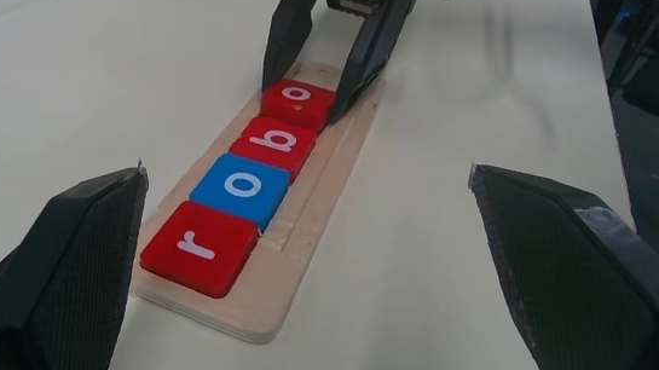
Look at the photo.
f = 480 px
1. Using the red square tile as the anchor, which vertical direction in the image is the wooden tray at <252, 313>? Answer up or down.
down
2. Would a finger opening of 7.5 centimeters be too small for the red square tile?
no
